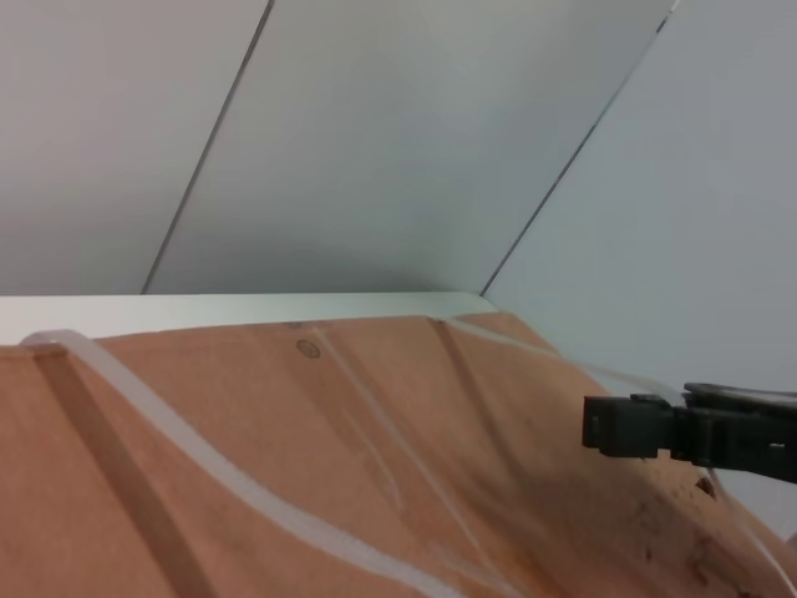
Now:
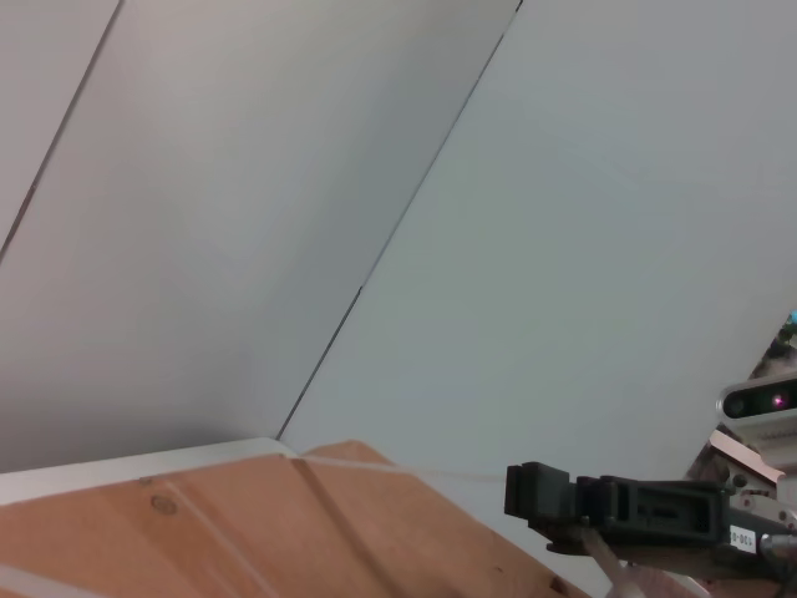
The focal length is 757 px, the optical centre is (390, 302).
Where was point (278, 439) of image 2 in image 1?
[482, 294]
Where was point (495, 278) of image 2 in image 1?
[752, 125]
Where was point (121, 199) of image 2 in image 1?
[351, 25]
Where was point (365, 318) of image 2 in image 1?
[589, 170]
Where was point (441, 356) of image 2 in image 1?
[675, 214]
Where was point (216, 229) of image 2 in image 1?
[441, 62]
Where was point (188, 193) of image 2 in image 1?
[417, 20]
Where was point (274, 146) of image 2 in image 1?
out of view
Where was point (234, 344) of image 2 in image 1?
[449, 190]
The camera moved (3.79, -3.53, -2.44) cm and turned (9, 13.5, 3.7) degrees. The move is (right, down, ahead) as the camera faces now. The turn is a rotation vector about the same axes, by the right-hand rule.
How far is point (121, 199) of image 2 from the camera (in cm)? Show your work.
Same point in image 1: (351, 25)
Lens distortion: small
Corrected for the turn = (351, 25) rotated by (-9, -13.5, -3.7) degrees = (158, 154)
Parallax in y = 154 - 199 = -45 px
Pixels from centre = 154 - 302 = -148 px
Depth = (focal length * move down - pixels from centre * move ahead) / parallax = (757 * (-3.53) - (-148) * (-2.44)) / (-45) = (-2672.21 - 361.12) / (-45) = -3033.33 / (-45) = 67.4 cm
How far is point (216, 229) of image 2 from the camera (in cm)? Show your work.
Same point in image 1: (441, 62)
Lens distortion: small
Corrected for the turn = (441, 62) rotated by (-9, -13.5, -3.7) degrees = (251, 189)
Parallax in y = 189 - 229 = -40 px
Pixels from centre = 189 - 302 = -113 px
Depth = (focal length * move down - pixels from centre * move ahead) / parallax = (757 * (-3.53) - (-113) * (-2.44)) / (-40) = (-2672.21 - 275.72) / (-40) = -2947.93 / (-40) = 73.7 cm
